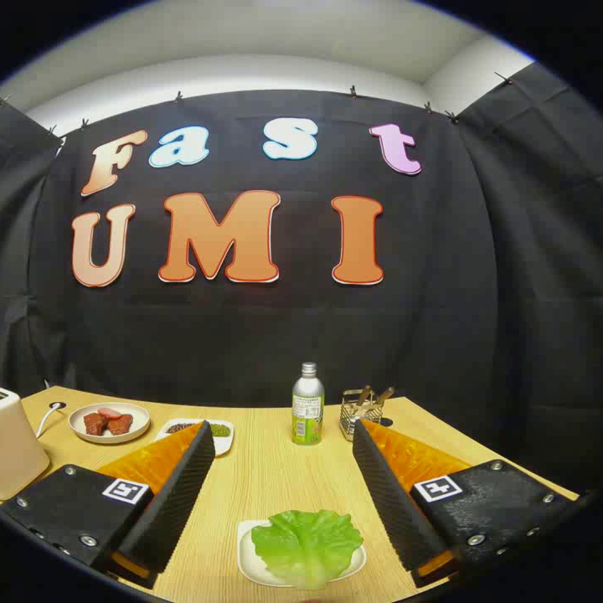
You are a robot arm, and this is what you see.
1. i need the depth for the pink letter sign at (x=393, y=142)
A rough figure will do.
The distance from the camera to the pink letter sign at (x=393, y=142) comes out to 76 centimeters.
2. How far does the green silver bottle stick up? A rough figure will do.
The green silver bottle rises 20 centimeters from the table.
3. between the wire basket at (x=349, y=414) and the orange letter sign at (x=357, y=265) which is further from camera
Ranking the wire basket at (x=349, y=414) and the orange letter sign at (x=357, y=265) by depth, the farther comes out as the orange letter sign.
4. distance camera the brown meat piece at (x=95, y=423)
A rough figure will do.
The brown meat piece at (x=95, y=423) is at a depth of 47 centimeters.
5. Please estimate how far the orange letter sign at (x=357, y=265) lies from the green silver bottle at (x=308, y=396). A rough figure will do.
The straight-line distance between the orange letter sign at (x=357, y=265) and the green silver bottle at (x=308, y=396) is 48 centimeters.
